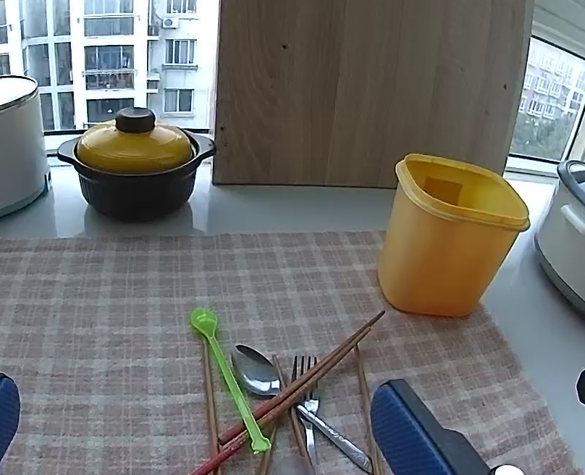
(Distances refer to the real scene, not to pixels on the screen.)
- I'm wondering how far the spot at (463,453) is from the spot at (237,368).
- They're about 29.5 cm apart.
- Find the depth of the spot at (95,350).
- Around 35.8 cm.
- Between the spot at (463,453) and the spot at (550,418), which is at greater depth?
- I think the spot at (550,418).
- Is the spot at (114,142) more in the foreground than the spot at (82,363)?
- no
- What is the distance between the camera and the spot at (237,368)?
- About 36.0 cm from the camera.
- What's the z-distance of the spot at (202,429) from the camera?
- Roughly 32.2 cm.
